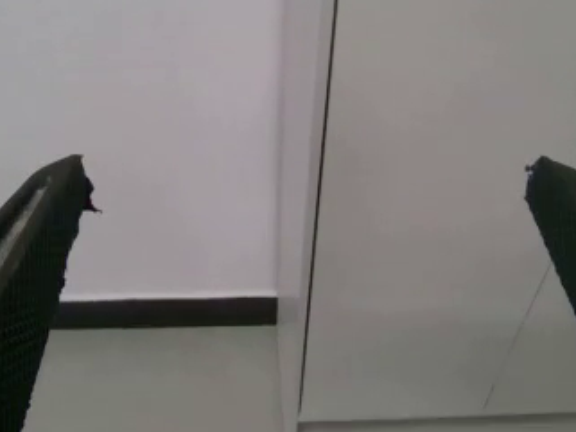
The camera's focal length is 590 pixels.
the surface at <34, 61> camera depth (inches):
23
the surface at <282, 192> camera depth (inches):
26
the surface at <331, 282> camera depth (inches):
20
